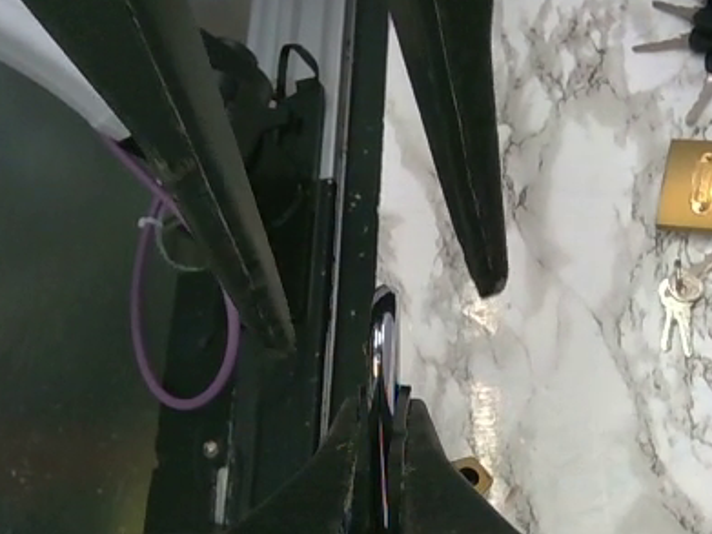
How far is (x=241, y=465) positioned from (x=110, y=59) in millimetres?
408

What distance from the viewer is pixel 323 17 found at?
60.7 cm

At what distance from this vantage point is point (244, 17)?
646mm

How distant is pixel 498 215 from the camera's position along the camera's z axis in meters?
0.116

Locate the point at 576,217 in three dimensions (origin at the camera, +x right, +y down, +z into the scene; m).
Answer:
(0.138, -0.031, 0.441)

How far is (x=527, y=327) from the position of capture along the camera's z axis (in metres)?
0.427

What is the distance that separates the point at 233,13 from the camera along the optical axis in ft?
2.146

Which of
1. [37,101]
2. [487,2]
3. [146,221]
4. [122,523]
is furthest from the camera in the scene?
[37,101]

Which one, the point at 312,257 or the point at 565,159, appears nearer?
the point at 565,159

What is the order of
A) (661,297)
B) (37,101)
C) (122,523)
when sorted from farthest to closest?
(37,101)
(122,523)
(661,297)

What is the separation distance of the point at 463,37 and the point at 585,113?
15.51 inches

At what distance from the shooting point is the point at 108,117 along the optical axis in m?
0.412

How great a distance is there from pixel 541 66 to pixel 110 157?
37.4 cm

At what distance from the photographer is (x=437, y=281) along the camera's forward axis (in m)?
0.466

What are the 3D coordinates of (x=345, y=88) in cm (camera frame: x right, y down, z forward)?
(-0.7, -13.7, 56.8)

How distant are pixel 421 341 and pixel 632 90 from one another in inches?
8.38

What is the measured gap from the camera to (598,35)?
1.594ft

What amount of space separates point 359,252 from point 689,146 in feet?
0.739

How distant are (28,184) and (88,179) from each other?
0.073 metres

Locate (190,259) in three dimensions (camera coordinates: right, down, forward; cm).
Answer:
(-12.5, -0.5, 56.0)

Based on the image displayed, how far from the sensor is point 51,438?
55.2cm

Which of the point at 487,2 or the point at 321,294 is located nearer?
the point at 487,2

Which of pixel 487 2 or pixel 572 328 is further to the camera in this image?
pixel 572 328
